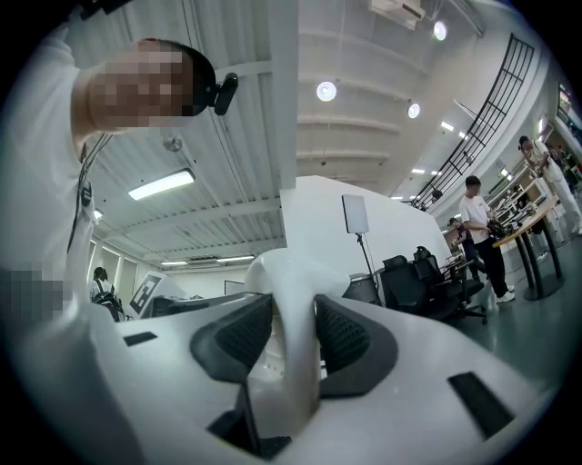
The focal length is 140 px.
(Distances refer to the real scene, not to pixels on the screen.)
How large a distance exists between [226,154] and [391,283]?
8.745ft

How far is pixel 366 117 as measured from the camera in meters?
3.67

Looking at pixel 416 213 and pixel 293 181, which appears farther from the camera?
pixel 416 213

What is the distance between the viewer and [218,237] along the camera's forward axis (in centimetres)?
359.0

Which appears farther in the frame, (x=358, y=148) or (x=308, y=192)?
(x=358, y=148)

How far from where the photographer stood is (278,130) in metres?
1.24

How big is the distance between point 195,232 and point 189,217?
2.621 ft

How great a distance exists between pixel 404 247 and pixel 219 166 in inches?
134.94

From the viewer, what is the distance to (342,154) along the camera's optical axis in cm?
489.3

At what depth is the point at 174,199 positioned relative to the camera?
2099mm

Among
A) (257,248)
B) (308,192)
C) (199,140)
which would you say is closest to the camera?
(199,140)

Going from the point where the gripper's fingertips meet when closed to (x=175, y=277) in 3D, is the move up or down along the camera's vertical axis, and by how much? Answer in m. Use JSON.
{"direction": "down", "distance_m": 1.796}

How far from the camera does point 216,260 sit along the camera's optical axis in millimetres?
4218

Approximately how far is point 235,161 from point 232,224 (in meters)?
1.67

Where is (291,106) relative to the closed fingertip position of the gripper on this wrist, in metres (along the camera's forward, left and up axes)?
(0.928, -0.004, 1.198)

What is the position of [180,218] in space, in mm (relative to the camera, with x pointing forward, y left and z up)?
(2497, 2409, 226)

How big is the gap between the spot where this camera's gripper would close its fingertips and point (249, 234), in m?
3.83

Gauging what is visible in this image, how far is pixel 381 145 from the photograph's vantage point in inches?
183.37

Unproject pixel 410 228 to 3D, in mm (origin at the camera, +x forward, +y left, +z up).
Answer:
(2473, -2613, 10)

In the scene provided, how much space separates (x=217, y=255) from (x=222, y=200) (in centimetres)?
247.3

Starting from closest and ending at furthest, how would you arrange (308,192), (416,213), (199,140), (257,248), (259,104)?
(259,104) < (199,140) < (308,192) < (416,213) < (257,248)

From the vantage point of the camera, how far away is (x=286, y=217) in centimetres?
187.6

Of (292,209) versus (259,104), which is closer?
(259,104)

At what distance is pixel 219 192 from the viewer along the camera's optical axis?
2206 millimetres

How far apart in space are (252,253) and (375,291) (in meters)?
3.65

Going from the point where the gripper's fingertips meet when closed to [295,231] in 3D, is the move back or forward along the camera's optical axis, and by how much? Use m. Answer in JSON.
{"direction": "forward", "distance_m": 1.710}

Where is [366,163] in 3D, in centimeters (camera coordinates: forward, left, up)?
(540.5, -338.1, 293.1)
